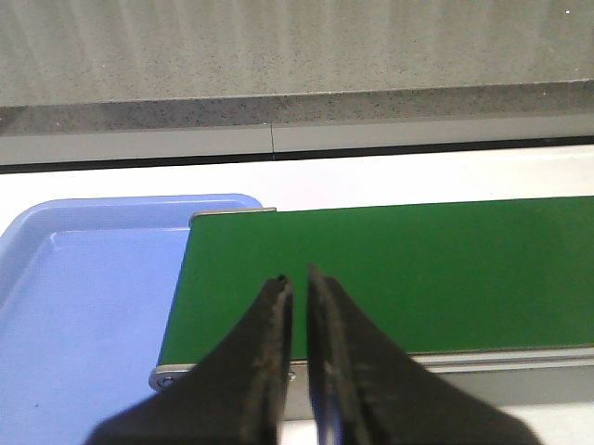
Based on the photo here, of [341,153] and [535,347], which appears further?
[341,153]

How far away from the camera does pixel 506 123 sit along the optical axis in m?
0.56

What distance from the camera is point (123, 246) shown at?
0.47 metres

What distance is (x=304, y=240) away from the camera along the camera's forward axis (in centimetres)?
37.6

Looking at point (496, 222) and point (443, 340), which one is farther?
point (496, 222)

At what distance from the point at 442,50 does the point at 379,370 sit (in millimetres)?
605

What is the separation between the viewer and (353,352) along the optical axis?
0.07 m

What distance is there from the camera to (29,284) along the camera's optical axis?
0.44 metres

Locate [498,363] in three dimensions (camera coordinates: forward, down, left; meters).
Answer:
(0.301, 0.104, -0.131)

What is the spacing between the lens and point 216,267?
35.8 cm

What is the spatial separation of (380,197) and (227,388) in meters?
0.47

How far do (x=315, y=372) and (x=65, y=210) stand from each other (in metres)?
0.47

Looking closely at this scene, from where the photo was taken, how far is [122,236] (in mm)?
485

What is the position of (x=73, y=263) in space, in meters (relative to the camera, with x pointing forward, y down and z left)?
(0.459, 0.060, 0.223)

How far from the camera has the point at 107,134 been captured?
0.57 meters

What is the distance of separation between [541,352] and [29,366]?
1.253 ft

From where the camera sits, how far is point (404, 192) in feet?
1.74

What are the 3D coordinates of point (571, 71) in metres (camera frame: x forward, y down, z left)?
(0.538, -0.154, -0.318)

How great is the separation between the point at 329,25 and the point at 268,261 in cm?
46.1

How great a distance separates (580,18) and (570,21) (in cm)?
2.2

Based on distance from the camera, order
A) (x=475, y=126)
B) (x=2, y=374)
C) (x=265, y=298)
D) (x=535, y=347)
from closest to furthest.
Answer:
(x=265, y=298) → (x=535, y=347) → (x=2, y=374) → (x=475, y=126)

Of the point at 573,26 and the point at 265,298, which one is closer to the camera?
the point at 265,298

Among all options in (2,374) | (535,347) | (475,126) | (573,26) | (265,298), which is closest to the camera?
(265,298)
